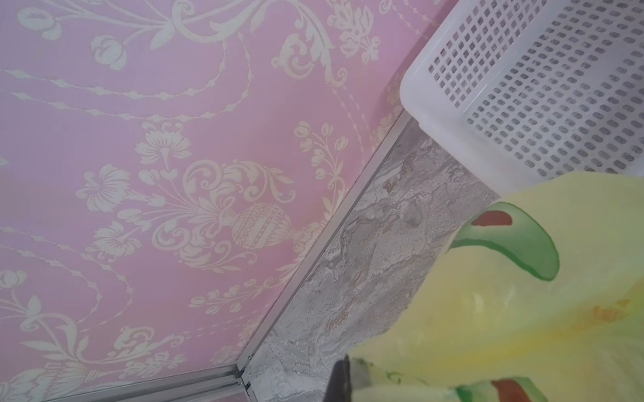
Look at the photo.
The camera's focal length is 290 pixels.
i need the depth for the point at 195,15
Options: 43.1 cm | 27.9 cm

27.9 cm

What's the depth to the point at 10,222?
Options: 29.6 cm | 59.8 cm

29.6 cm

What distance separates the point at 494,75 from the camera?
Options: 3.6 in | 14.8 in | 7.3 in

14.8 in

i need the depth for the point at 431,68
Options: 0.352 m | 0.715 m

0.352 m

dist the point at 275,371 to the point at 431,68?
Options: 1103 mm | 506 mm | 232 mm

506 mm

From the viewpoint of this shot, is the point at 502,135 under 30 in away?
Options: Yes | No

Yes

